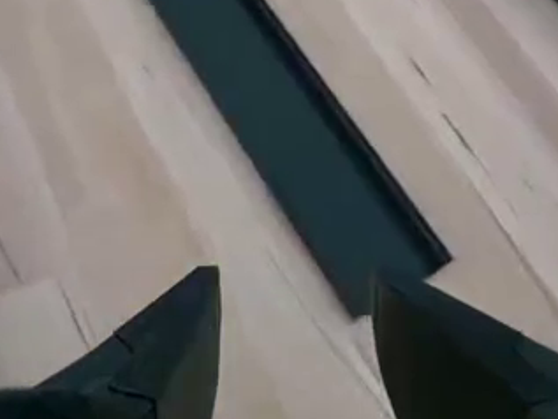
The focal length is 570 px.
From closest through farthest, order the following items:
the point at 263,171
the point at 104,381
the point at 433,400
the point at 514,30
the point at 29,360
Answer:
the point at 104,381
the point at 433,400
the point at 29,360
the point at 263,171
the point at 514,30

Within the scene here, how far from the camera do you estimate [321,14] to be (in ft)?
0.969

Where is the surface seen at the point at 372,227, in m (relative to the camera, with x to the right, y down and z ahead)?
(0.039, 0.008, 0.246)

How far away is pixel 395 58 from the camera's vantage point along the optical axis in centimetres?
29.4

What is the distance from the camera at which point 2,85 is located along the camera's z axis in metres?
0.231

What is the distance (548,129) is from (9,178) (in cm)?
25.5

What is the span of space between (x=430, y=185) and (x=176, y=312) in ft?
0.655

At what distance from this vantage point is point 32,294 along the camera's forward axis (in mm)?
199

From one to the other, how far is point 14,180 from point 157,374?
17.9 centimetres

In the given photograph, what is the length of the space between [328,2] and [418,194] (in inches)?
4.64

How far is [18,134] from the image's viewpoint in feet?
0.733

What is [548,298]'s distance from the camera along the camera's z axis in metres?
0.247

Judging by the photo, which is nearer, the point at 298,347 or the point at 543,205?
the point at 298,347

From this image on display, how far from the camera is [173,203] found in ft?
0.747

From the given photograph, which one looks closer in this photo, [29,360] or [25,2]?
[29,360]

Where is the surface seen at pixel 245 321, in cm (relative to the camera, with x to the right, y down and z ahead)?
(-1.3, 4.2, 21.4)

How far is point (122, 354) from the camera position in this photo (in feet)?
0.220

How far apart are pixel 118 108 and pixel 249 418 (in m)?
0.136

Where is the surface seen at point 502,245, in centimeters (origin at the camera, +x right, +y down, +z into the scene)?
(9.6, 1.5, 25.4)

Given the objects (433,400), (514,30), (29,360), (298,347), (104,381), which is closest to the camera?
(104,381)

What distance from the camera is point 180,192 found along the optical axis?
0.231 meters

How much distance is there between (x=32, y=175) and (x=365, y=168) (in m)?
0.142

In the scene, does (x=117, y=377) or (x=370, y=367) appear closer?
(x=117, y=377)
